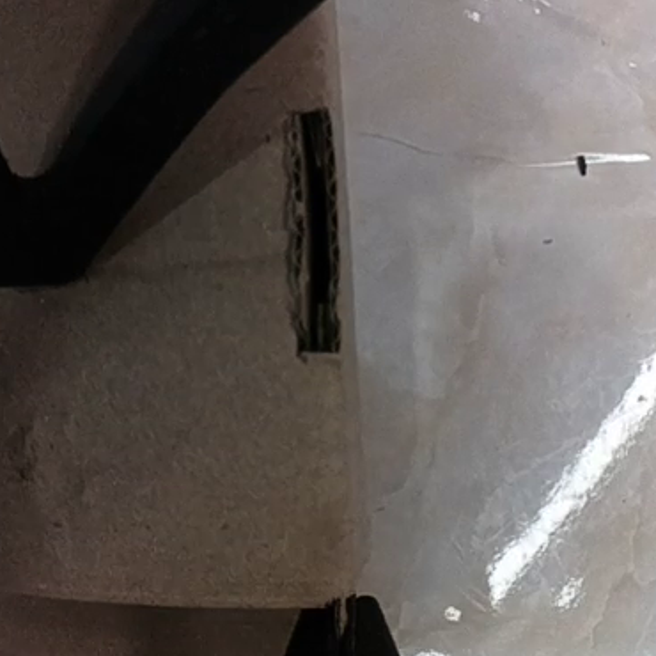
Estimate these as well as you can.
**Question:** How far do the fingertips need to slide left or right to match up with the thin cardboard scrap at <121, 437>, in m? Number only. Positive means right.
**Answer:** -0.03

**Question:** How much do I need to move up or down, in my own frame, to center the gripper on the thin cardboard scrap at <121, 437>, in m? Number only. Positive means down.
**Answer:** -0.04

